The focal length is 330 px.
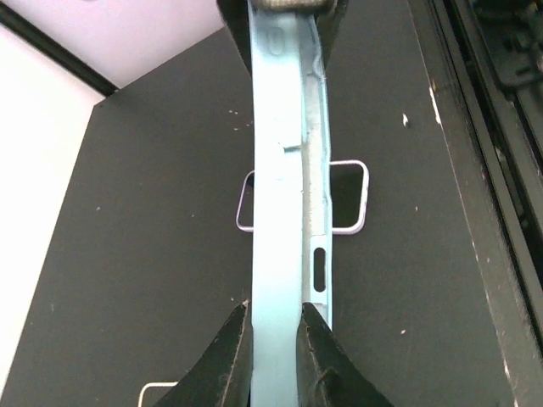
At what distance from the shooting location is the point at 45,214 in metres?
0.659

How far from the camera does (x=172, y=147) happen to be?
0.542 meters

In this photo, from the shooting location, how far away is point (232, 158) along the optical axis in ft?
1.495

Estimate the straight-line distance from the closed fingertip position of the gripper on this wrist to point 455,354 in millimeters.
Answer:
214

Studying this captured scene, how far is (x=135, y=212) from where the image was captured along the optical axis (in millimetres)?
528

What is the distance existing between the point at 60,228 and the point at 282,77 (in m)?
0.700

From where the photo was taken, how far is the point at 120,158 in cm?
62.2

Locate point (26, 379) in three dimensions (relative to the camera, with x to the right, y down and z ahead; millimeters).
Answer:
(-380, 268, 510)

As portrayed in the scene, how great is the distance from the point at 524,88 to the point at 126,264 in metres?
0.514

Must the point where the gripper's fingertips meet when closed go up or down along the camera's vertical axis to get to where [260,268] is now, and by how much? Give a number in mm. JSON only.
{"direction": "up", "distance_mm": 19}

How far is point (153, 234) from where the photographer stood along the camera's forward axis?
48.2 cm

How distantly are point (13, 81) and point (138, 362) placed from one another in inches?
24.40

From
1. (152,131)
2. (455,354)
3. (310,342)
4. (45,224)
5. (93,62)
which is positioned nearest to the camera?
(310,342)

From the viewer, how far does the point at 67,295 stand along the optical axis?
1.772 ft

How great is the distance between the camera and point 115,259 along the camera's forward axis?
50.8 centimetres

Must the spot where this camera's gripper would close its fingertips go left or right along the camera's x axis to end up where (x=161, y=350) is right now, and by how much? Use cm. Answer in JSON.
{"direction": "left", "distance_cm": 13.2}

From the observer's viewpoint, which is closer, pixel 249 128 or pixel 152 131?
pixel 249 128

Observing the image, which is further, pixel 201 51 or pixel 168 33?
pixel 168 33

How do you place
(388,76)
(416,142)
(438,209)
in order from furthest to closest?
(388,76), (416,142), (438,209)

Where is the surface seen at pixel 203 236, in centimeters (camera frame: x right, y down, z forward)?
(-8.9, 3.8, 42.7)

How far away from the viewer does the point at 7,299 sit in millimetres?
574

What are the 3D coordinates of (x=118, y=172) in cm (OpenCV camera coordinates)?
(-28.2, -6.1, 60.6)

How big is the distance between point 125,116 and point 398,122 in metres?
0.552

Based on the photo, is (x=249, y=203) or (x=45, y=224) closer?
(x=249, y=203)

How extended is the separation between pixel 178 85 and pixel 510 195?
0.547 metres

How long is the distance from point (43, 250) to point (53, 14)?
47.6cm

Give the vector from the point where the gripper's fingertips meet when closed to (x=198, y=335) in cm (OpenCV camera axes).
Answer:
(-8.3, 11.1, 27.5)
